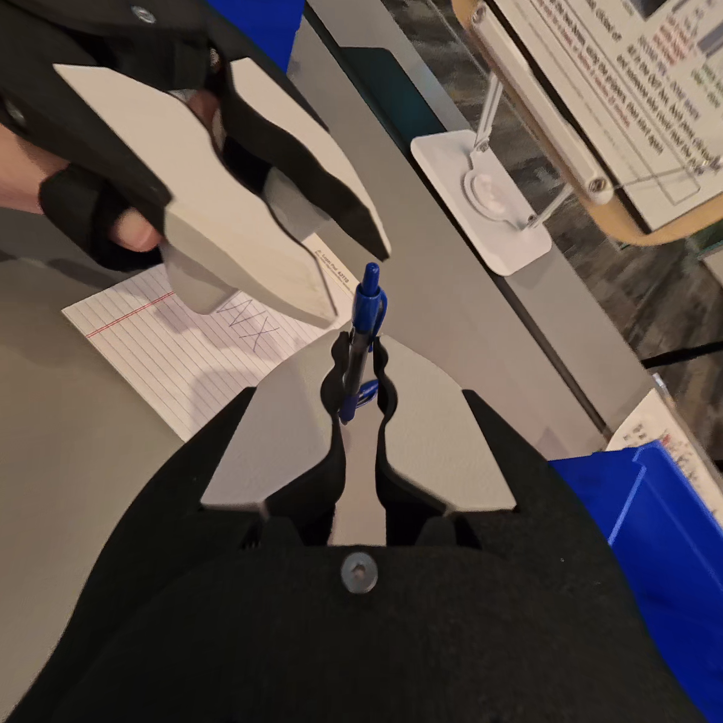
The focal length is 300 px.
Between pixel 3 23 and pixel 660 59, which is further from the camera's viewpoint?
pixel 660 59

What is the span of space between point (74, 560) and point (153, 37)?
0.812 ft

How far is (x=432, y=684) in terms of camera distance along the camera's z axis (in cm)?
3.8

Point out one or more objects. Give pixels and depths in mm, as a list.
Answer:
- notepad (176, 352): 224 mm
- blue pen (369, 297): 115 mm

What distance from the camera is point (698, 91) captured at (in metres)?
0.229

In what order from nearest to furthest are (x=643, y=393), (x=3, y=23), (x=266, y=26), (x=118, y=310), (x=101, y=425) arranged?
(x=3, y=23) < (x=101, y=425) < (x=118, y=310) < (x=266, y=26) < (x=643, y=393)

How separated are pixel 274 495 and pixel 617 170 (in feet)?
1.211

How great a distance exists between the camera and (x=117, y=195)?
8.7cm

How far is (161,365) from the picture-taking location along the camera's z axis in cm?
21.7

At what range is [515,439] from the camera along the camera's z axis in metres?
0.078

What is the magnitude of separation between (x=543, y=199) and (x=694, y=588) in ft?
7.590

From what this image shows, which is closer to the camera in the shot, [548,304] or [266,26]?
[266,26]

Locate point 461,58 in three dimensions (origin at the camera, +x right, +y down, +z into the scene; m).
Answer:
(0.720, -2.176, 2.176)

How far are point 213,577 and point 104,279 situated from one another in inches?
10.07

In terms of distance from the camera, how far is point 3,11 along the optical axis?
0.237 ft

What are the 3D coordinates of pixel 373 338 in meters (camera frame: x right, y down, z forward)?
(0.005, -0.010, 0.136)

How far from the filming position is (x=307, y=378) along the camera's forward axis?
97 millimetres

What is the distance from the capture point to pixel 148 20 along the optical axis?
0.304 ft
